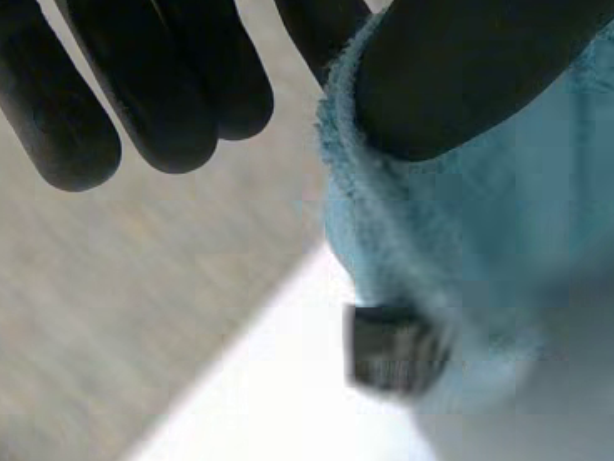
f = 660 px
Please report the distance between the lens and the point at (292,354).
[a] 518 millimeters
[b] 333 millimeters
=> a
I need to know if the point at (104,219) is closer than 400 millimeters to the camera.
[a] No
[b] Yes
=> a
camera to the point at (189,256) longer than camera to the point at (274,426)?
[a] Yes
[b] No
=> a
